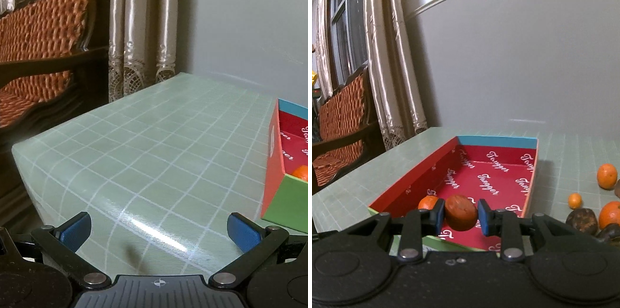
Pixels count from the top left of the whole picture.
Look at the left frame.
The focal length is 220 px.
Depth reading at the spot at column 166, row 207 (cm)? Round it.
Answer:
Estimated at 20 cm.
How much distance separates the camera from the green checked cloth @ column 160, row 146 (cm)? Round it.
Answer:
Somewhere near 29 cm.
Depth of the spot at column 219, row 218 from the viewer (cm)? Round it.
Answer:
Around 19 cm.
What's the camera depth reading for the spot at column 61, row 130 (cm)? Round it.
Answer:
Somewhere near 32 cm.
How much distance separates the camera from the spot at column 106, row 205 (cm)? Round it.
Answer:
That's 21 cm.
Is the spot at column 256, row 73 in excess of 30 cm from the lens?
Answer:
yes
